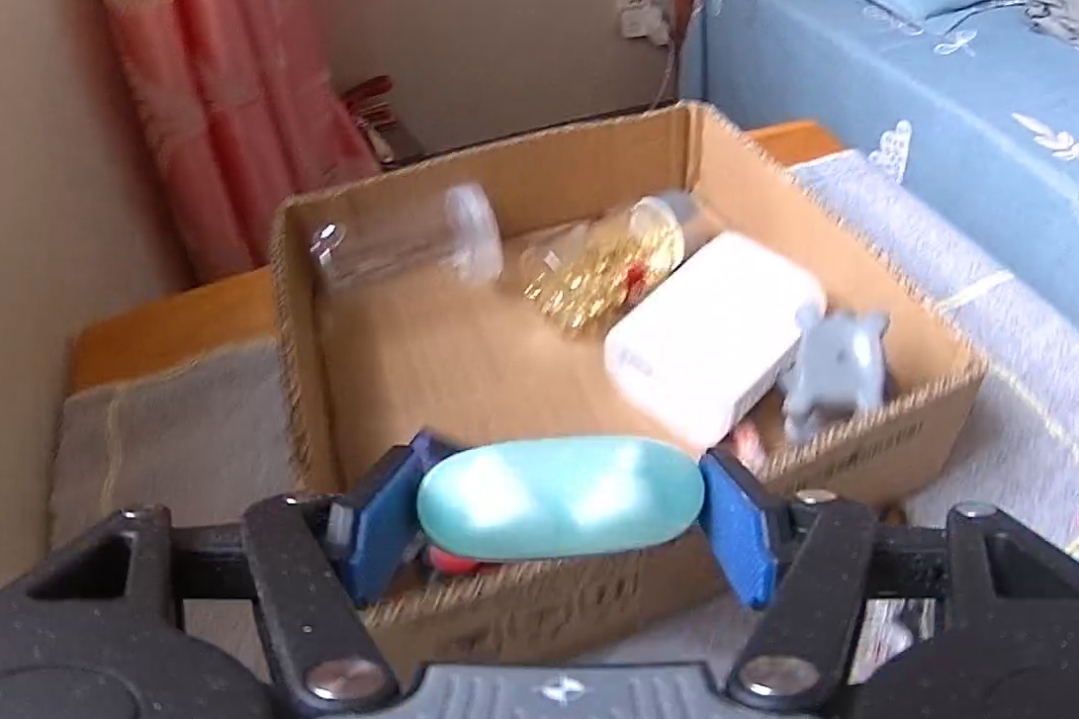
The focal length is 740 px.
Q: Is the pale teal earbud case at 562,511's width under 10 mm? (yes/no)
A: No
Q: The bed at 1066,119 and the open cardboard box at 938,405: which is further from the camera?
A: bed
Q: Give an estimate of the overall length of the pale teal earbud case at 562,511. Report lengths in mm. Digits only.
A: 53
Q: In this picture, how far from the camera is the pale teal earbud case at 562,511? Report lengths in mm. Digits only.
A: 128
